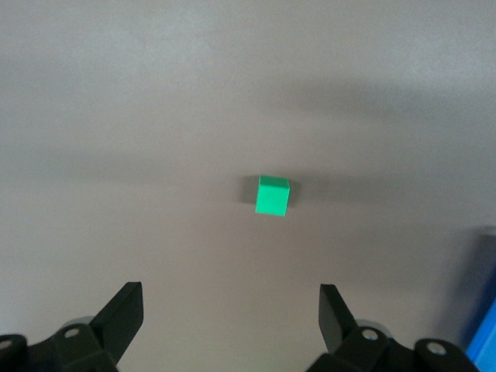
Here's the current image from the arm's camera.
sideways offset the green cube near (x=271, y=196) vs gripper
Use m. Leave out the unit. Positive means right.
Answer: 0.033
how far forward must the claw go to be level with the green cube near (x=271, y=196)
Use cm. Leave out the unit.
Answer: 17.2
